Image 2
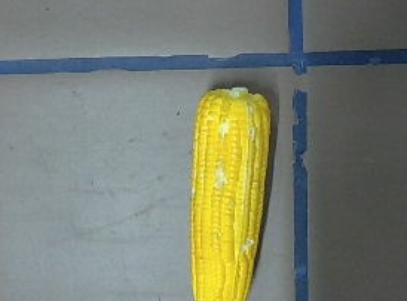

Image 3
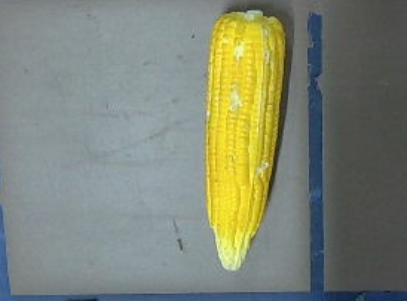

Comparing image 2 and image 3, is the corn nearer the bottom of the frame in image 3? No
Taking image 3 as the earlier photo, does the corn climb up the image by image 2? No
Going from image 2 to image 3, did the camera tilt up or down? Down
